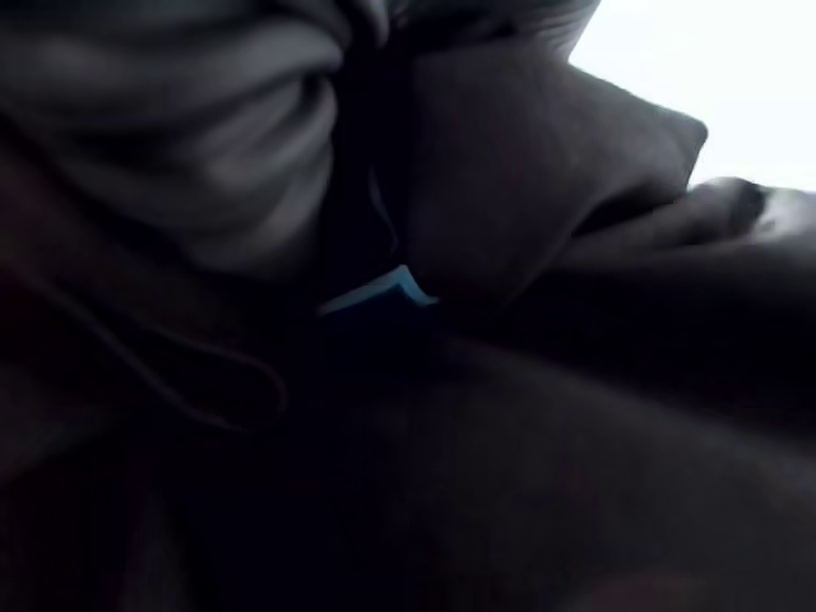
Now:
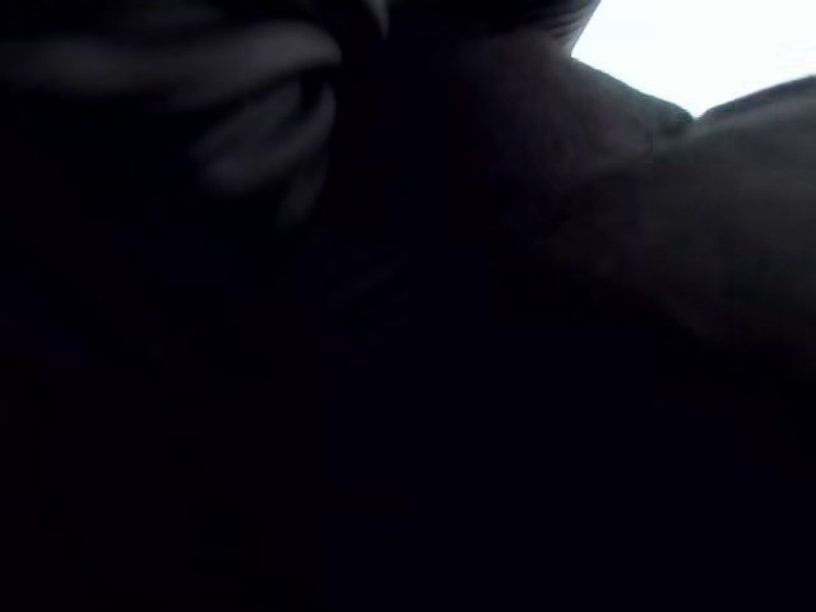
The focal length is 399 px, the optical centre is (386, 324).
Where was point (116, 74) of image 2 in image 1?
on the gripper
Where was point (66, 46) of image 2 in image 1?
on the gripper
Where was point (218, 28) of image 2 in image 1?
on the gripper
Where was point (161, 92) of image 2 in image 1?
on the gripper
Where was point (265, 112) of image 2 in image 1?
on the gripper
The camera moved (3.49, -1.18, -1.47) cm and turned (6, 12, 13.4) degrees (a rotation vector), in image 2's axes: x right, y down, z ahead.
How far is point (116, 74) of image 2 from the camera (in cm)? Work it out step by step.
Match in image 1: it moves with the camera, so can't triangulate
Depth ~ 4.6 cm
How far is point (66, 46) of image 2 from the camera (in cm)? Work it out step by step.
Match in image 1: it moves with the camera, so can't triangulate
Depth ~ 4.5 cm
